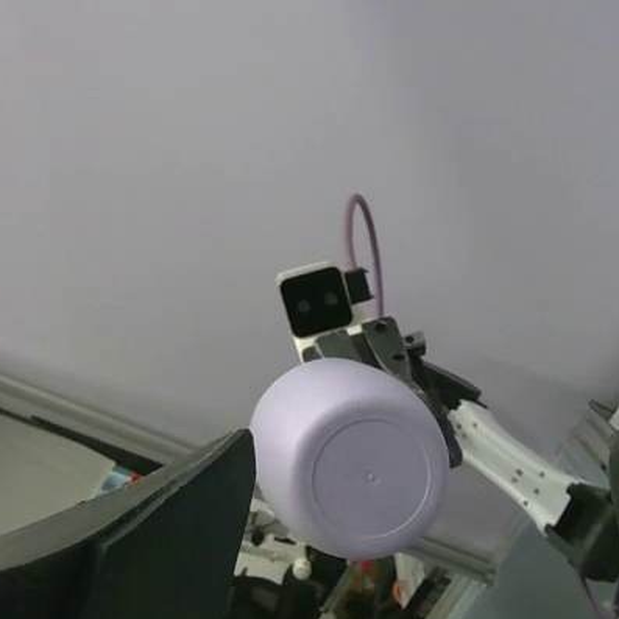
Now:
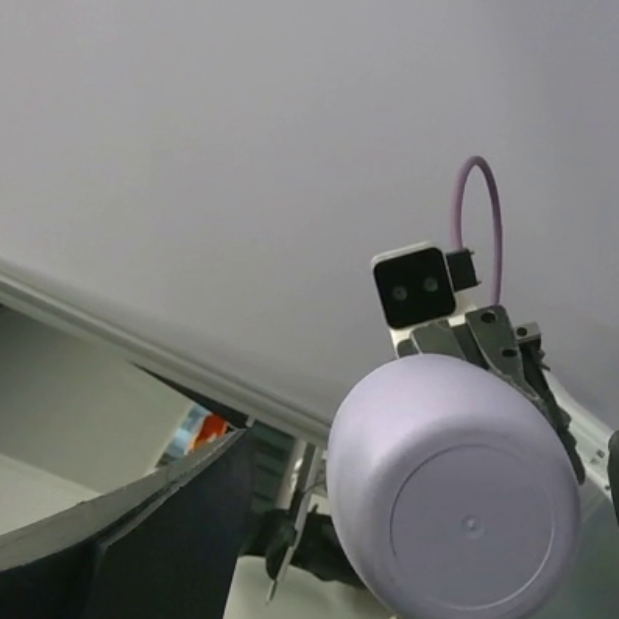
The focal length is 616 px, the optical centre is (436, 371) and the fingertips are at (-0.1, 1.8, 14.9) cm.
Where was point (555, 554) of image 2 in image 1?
[431, 495]
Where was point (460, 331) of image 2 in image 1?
[357, 339]
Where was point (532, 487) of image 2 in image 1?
[414, 449]
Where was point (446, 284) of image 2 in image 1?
[344, 298]
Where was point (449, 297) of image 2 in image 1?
[347, 309]
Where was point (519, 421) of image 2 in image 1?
[405, 403]
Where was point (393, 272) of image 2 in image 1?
[297, 288]
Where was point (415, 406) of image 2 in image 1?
[326, 392]
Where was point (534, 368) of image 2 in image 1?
[419, 370]
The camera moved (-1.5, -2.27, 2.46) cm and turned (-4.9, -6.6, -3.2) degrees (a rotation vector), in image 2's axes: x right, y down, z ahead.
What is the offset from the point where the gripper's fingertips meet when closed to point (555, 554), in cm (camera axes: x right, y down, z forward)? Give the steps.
Same point in image 1: (431, 495)
Lens distortion: small
Without the rotation = (431, 495) rotated by (4.9, 6.6, 3.2) degrees = (496, 443)
Parallax in y = 443 - 554 = -111 px
Pixels from centre = 443 - 371 = 72 px
Depth = (focal length · move down - pixels from centre · move ahead) / parallax = (616 · (-2.27) - 72 · 2.46) / (-111) = (-1398.32 - 177.12) / (-111) = -1575.44 / (-111) = 14.2 cm
Right of the camera = (x - centre x) · depth / focal length = (555 - 436) · 14.2 / 616 = 2.7 cm
Down from the camera = (y - centre y) · depth / focal length = (554 - 371) · 14.2 / 616 = 4.2 cm
Offset = (right, down, depth) - fingertips = (2.7, 4.2, 14.2) - (-0.1, 1.8, 14.9) = (2.8, 2.4, -0.7) cm
Would the fingertips close on that exact spot? maybe
